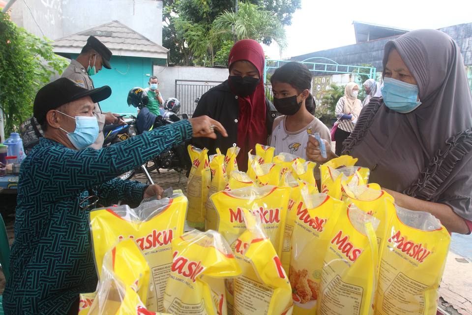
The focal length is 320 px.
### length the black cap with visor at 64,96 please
25.2 centimetres

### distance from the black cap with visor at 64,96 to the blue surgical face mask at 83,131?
12.5 centimetres

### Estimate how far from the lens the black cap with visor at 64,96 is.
106.2 centimetres

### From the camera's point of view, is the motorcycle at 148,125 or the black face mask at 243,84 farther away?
the motorcycle

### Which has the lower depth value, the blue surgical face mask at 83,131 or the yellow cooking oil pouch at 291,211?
the yellow cooking oil pouch

